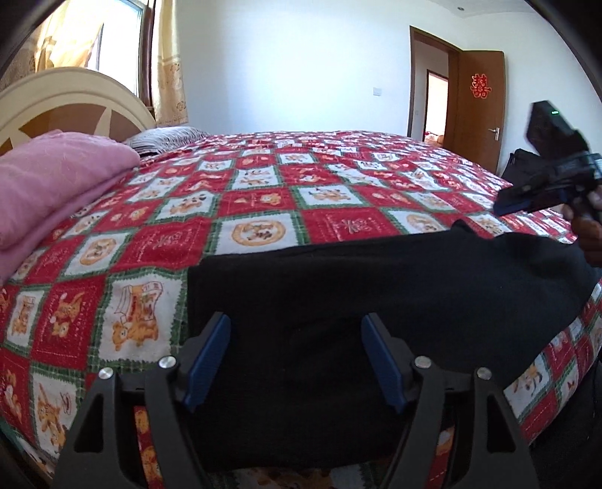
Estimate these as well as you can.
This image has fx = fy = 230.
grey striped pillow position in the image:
(166,138)
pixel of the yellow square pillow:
Not in this picture.
